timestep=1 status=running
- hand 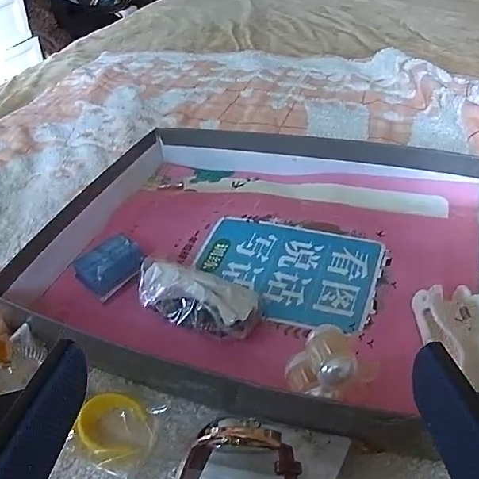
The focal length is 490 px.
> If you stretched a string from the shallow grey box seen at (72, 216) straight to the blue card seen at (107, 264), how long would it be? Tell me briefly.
Roughly 0.071 m in a straight line.
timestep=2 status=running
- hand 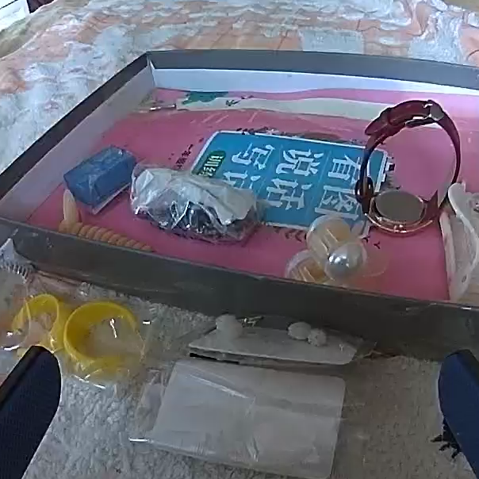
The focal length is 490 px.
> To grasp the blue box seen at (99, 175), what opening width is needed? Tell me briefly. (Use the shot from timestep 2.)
Somewhere near 0.046 m.
